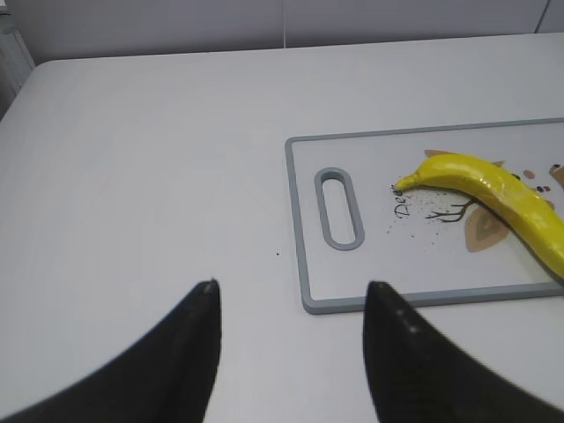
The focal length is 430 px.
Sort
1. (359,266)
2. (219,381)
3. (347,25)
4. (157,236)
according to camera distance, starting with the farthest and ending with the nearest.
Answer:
(347,25)
(157,236)
(359,266)
(219,381)

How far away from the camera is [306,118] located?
56.1 centimetres

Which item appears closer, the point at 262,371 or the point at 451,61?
the point at 262,371

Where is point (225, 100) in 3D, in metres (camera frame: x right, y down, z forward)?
(-0.082, -0.135, 0.595)

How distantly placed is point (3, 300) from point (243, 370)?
235 millimetres

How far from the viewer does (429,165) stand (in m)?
0.451

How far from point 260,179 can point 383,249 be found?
161 millimetres

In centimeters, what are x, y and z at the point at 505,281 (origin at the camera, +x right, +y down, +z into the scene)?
(19.5, 7.3, 38.5)

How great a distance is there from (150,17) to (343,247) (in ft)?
1.540

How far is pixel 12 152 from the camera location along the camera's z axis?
54.1cm

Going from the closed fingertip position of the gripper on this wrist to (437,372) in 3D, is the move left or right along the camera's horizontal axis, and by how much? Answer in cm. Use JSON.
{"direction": "right", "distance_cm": 2.4}

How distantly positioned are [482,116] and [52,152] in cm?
53.5

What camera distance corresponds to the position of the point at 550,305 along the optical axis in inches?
14.64

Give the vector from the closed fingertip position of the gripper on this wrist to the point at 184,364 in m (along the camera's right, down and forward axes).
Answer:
(-0.022, 0.000, -0.034)

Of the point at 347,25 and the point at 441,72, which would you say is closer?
the point at 441,72

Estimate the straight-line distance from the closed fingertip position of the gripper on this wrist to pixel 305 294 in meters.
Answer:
0.269

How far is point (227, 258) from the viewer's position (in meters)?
0.419

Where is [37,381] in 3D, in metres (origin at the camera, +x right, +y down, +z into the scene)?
(-0.197, 0.145, 0.347)

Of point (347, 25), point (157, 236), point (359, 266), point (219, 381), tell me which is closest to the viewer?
point (219, 381)

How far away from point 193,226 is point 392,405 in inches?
14.71

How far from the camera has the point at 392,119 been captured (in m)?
0.551

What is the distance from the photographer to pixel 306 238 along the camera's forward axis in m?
0.427

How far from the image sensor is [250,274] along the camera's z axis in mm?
406

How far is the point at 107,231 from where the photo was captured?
44.9 centimetres

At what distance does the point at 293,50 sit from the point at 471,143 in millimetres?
313

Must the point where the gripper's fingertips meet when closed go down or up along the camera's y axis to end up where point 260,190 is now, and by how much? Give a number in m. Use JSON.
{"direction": "up", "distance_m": 0.042}

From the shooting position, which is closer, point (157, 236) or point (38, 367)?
point (38, 367)
